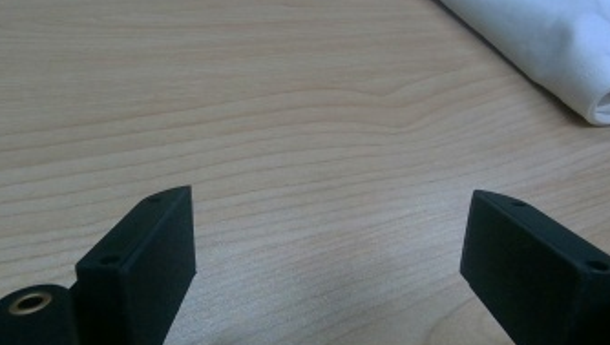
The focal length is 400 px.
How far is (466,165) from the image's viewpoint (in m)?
0.174

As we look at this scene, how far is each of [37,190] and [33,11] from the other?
0.154m

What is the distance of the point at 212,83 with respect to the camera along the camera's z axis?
20.0 cm

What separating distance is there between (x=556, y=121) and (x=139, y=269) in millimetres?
210

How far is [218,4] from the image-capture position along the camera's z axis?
0.261m

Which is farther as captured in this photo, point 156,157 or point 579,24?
point 579,24

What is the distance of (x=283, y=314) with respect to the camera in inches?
4.71

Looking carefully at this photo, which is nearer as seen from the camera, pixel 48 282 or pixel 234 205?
pixel 48 282

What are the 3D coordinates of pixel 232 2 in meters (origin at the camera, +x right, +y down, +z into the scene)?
(-0.049, -0.114, 0.266)

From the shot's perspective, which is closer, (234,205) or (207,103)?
(234,205)

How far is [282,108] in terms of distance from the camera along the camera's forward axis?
19.0 cm

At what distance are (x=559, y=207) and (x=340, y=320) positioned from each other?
0.346ft

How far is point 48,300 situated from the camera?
0.197 feet

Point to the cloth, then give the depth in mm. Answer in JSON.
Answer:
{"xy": [570, 35], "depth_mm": 206}

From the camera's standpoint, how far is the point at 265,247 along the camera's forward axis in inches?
5.34

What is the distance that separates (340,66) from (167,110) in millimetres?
97

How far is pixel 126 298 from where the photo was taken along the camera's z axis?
2.48 inches

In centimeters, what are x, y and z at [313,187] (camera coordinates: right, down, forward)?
(0.3, 0.6, 15.7)
